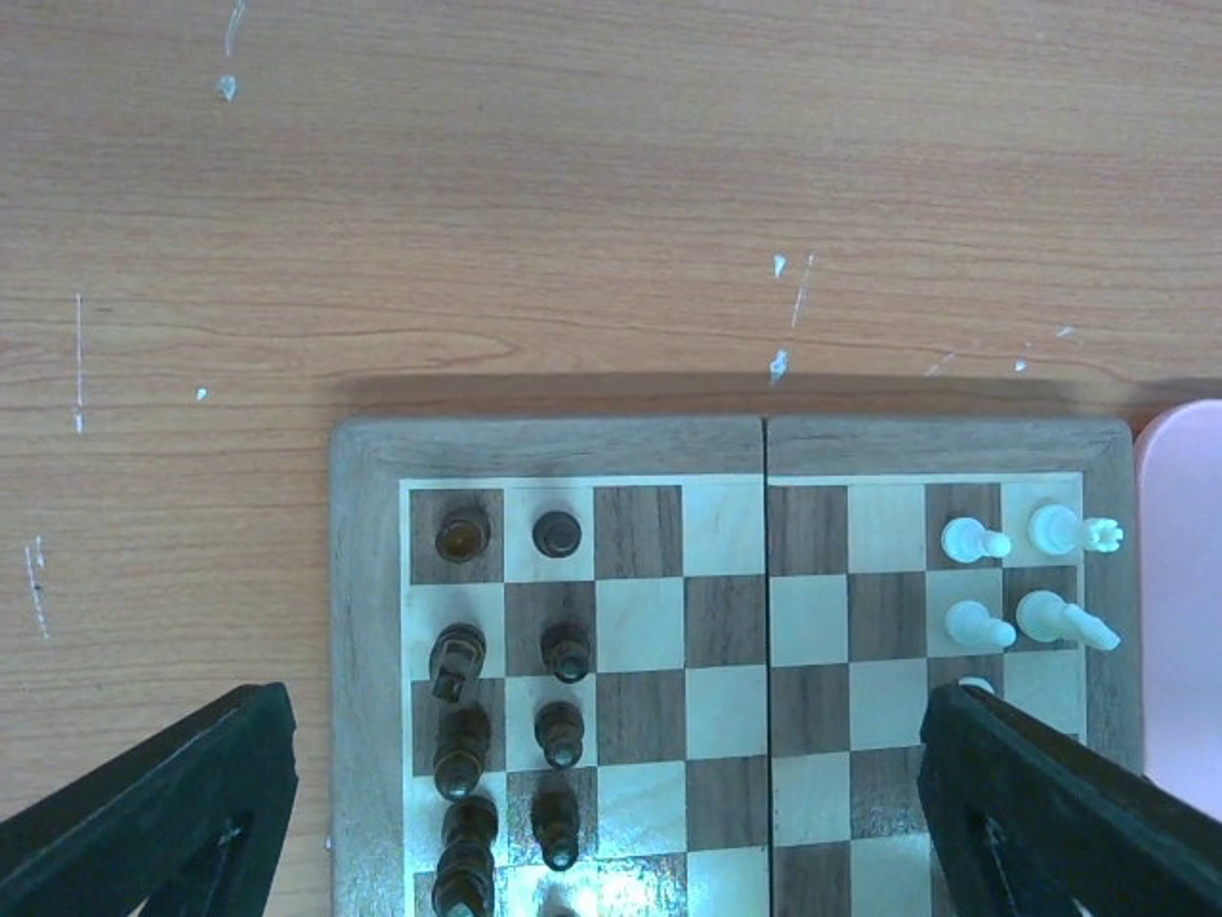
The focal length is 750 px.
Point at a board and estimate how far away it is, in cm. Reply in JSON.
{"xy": [757, 597], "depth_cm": 25.3}
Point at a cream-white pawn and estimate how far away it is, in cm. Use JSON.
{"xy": [1051, 619], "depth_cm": 25.3}
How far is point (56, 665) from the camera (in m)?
0.246
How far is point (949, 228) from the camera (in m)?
0.292
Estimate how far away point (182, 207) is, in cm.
25.4
